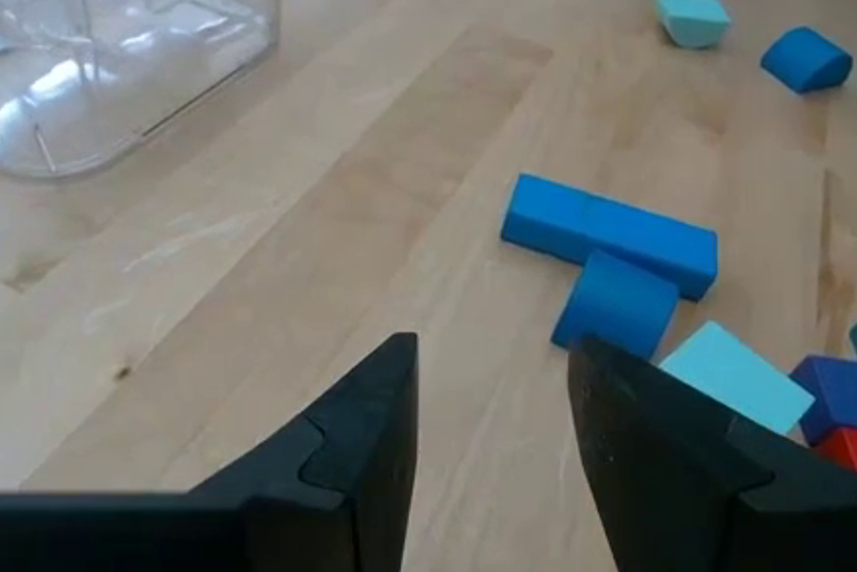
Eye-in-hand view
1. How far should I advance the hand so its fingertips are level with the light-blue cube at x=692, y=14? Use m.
0.27 meters
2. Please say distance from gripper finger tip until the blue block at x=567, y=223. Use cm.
12 centimeters
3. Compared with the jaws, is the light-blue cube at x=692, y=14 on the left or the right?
right
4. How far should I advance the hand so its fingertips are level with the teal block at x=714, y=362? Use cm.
7 centimeters
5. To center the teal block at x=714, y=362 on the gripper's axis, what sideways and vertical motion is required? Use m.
0.07 meters to the right, then 0.04 meters down
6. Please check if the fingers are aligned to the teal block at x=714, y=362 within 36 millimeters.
no
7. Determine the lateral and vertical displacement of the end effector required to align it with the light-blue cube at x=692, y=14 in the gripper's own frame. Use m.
0.13 meters to the right, then 0.06 meters up
